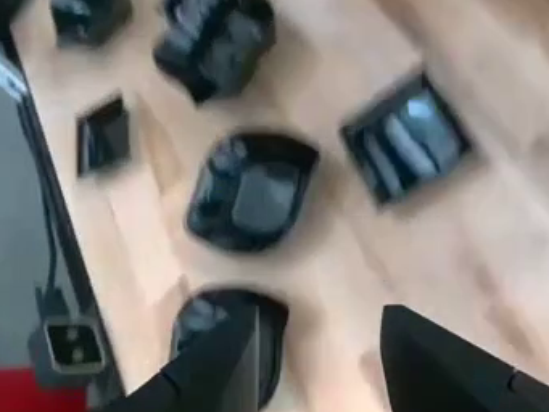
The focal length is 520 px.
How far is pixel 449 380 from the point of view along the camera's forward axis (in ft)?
0.234

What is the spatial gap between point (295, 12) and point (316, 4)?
0.017 meters

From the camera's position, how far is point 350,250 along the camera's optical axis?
1.032 feet

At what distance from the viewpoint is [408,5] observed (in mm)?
329

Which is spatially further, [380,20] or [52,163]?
[52,163]

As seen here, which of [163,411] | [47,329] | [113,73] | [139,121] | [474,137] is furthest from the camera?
[113,73]

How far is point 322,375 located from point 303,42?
0.736ft

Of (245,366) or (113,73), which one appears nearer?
(245,366)

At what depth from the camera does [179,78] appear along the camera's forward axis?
383mm

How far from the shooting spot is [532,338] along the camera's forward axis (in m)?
0.249

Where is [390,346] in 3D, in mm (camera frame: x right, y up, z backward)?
(22, -26, -96)

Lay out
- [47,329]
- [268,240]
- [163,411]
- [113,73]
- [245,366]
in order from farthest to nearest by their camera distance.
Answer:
[113,73] → [47,329] → [268,240] → [245,366] → [163,411]

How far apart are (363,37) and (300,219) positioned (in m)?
0.125

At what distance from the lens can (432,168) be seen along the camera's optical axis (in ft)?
0.936

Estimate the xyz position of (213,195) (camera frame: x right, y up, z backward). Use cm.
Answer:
(-4.1, 0.7, -35.1)

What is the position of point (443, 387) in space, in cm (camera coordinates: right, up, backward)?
(2.4, -2.6, -7.3)

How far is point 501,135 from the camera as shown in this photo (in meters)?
0.279

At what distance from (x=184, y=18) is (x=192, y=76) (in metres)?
0.059

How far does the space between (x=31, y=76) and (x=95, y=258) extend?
0.248m

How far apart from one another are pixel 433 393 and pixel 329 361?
0.781 feet

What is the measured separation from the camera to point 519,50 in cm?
28.4

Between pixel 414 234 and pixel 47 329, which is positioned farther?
pixel 47 329

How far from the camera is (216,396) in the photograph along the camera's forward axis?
66mm
